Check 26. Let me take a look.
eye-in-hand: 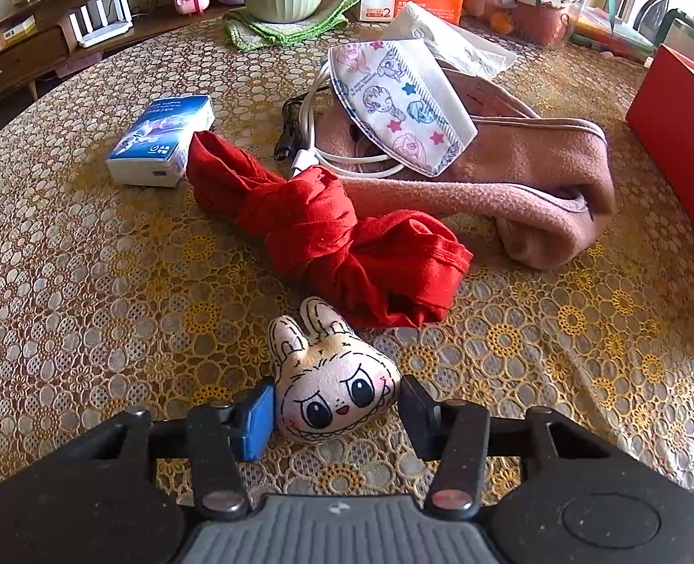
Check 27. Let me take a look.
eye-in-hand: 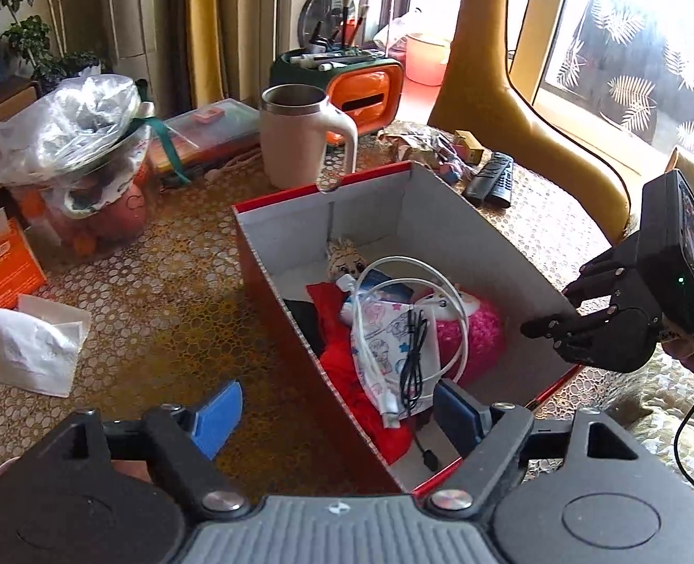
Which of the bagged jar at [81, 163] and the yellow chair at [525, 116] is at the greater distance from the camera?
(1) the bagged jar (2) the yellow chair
2
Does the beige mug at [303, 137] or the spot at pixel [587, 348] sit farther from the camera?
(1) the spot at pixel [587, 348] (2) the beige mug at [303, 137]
2
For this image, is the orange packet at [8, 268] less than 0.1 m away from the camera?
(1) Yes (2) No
2
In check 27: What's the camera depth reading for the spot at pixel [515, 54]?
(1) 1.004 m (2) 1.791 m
1
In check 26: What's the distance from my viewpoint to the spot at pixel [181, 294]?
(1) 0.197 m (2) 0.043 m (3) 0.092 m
1
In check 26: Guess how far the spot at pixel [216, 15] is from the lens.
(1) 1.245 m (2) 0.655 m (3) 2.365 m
1
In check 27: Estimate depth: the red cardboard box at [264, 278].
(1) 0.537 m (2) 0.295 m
2
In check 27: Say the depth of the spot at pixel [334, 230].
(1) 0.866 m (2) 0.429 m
2
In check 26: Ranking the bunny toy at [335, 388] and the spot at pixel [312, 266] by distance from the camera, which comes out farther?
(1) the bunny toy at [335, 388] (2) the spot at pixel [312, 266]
2
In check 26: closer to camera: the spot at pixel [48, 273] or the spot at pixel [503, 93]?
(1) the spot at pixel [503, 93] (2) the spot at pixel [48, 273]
2
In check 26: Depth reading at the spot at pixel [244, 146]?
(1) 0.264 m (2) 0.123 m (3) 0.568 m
1
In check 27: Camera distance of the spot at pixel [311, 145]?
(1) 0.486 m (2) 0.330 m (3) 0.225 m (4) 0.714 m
1
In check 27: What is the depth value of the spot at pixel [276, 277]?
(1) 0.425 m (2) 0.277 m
1
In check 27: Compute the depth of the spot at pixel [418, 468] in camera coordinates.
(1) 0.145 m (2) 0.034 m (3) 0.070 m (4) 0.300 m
4
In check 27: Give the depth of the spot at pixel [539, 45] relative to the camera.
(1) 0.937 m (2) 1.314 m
1
